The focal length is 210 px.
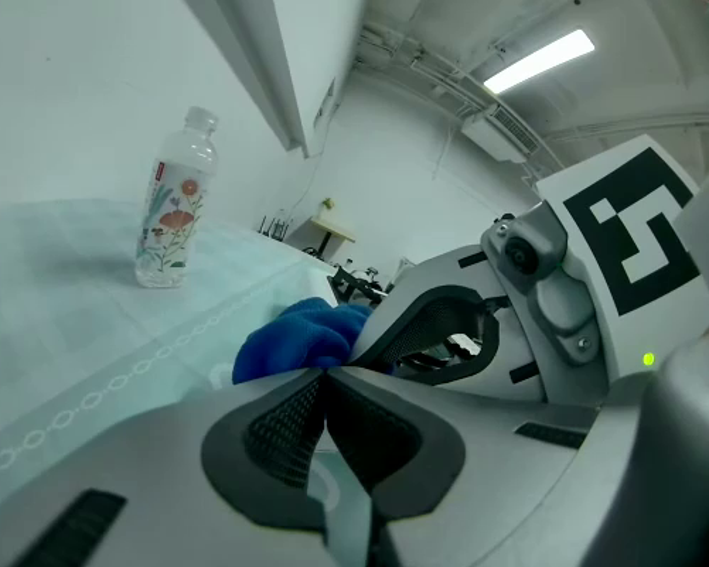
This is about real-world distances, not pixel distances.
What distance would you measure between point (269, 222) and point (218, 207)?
132.7cm

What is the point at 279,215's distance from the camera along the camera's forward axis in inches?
103.41

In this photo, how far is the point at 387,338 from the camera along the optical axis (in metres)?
0.127

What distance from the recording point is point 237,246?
0.476 metres

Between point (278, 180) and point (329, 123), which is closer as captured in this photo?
point (278, 180)

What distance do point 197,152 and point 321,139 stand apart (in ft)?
9.199

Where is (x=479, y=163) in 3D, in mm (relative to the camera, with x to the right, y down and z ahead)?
(2020, -1825, 2903)

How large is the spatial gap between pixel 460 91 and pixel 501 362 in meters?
3.422

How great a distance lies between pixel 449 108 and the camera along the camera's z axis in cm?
249.8

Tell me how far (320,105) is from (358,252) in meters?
1.931

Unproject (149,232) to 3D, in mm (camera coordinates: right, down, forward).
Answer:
(-233, -55, 173)

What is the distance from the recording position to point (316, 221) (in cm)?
259.8

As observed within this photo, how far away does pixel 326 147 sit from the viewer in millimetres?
2531

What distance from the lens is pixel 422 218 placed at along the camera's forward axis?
305.4 centimetres

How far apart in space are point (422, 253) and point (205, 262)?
319.5 cm

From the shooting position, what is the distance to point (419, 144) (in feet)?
8.879

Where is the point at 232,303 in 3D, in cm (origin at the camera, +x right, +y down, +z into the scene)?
(-17.7, 3.2, 28.2)

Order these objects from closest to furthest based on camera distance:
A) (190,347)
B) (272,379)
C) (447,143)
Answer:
(272,379), (190,347), (447,143)

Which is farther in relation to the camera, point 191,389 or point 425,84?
point 425,84

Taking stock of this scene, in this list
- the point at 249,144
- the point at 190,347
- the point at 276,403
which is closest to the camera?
the point at 276,403

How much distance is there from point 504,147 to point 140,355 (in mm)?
3807

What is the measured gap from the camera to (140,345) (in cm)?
14.1

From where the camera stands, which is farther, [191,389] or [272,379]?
[191,389]
